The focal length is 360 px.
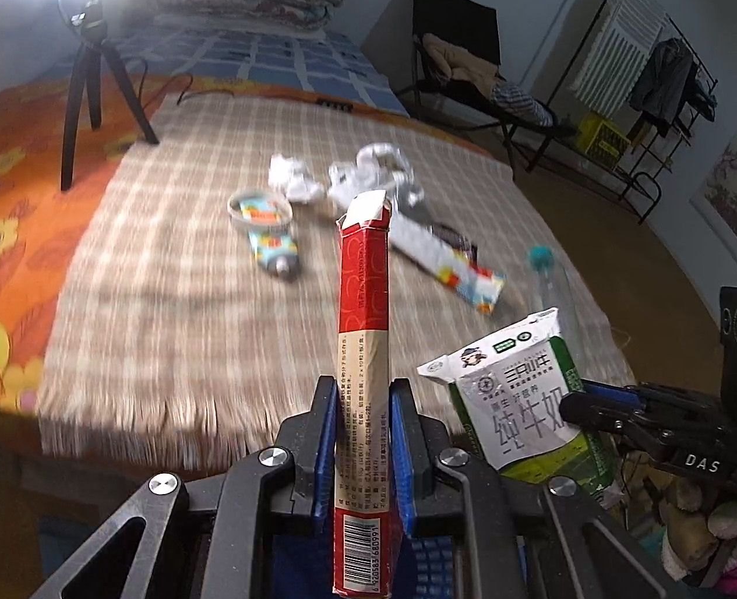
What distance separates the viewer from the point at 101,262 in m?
0.236

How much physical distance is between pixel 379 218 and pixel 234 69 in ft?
2.713

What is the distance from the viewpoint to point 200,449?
0.195 meters

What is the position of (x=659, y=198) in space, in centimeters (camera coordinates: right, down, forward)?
(249.2, -85.2, 222.5)

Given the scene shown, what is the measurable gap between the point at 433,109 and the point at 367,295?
219.1 cm

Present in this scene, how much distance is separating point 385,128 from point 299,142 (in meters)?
0.201

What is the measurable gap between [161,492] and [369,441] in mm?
63

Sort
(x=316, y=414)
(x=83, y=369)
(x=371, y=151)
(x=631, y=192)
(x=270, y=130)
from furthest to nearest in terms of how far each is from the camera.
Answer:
(x=631, y=192) → (x=270, y=130) → (x=371, y=151) → (x=83, y=369) → (x=316, y=414)

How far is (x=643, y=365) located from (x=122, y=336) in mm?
1551

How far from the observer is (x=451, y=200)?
1.639 ft

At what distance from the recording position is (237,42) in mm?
874

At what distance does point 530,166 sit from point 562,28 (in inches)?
42.14

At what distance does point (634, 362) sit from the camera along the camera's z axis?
1.078 m

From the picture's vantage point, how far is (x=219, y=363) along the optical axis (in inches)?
9.08

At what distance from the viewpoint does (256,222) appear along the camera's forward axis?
0.999ft

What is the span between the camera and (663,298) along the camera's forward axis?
1.626 meters

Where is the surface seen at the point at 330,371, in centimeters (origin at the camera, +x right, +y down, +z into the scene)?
(-2.8, 5.3, 25.9)

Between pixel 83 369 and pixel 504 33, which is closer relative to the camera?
pixel 83 369

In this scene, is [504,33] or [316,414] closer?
[316,414]

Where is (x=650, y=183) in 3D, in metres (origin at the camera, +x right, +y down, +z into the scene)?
(2.412, -0.985, 2.243)

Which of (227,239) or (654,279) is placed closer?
(227,239)

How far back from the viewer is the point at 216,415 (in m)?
0.208

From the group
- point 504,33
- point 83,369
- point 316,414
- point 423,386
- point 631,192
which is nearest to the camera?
point 316,414
